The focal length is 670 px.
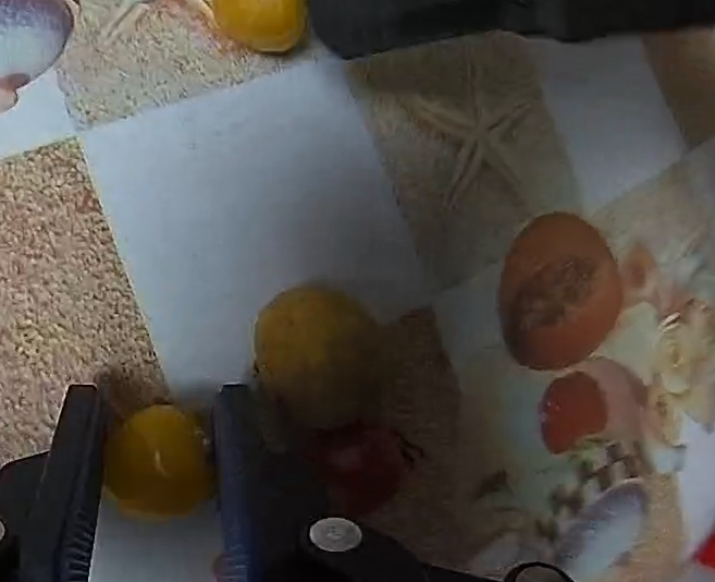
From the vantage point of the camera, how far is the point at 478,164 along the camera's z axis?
0.571 ft

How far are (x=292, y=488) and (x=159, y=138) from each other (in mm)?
79

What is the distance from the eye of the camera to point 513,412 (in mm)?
171

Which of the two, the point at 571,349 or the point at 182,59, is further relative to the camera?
the point at 571,349

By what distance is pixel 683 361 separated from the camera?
0.679 ft

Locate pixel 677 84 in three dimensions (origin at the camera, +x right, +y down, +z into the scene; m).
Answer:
(0.128, -0.072, 0.230)

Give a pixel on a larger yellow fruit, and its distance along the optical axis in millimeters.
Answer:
[312, 353], 124 millimeters

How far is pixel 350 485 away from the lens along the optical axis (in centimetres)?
13.0

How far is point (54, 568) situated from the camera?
0.232 feet

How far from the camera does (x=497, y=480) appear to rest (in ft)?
0.543

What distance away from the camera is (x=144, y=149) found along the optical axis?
0.131 m

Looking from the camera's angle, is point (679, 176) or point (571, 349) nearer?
point (571, 349)

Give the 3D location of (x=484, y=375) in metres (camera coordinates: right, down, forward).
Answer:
(0.033, 0.021, 0.169)

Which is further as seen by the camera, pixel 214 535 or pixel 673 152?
pixel 673 152

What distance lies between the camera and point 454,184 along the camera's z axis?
169 millimetres

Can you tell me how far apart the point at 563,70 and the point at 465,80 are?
4.3 cm

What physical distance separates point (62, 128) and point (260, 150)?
0.043 metres

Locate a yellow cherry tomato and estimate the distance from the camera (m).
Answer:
(159,460), 0.108 m

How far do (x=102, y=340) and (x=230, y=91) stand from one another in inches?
2.40
